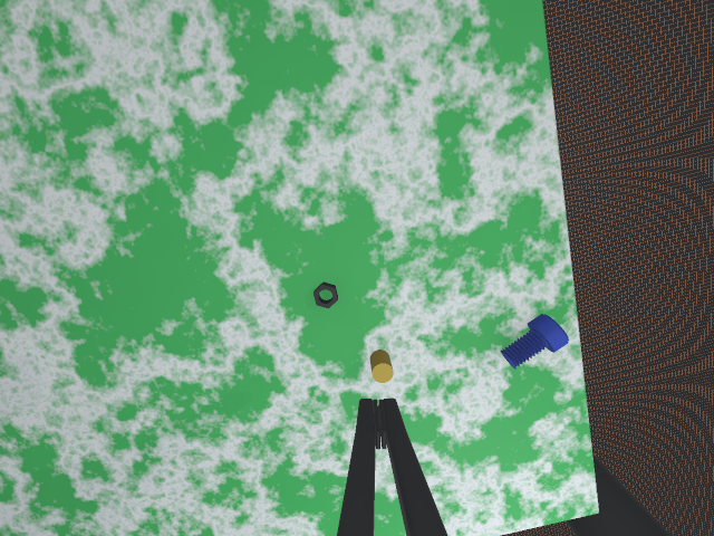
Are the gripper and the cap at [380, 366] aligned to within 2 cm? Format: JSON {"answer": false}
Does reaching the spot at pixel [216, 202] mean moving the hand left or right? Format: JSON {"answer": "left"}
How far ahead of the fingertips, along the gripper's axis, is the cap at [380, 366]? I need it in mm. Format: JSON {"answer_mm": 102}
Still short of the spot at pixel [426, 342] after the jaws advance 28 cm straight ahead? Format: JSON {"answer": false}
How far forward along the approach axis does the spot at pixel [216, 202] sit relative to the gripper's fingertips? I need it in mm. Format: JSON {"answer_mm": 127}
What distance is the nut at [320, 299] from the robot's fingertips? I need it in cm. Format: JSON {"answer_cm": 13.0}
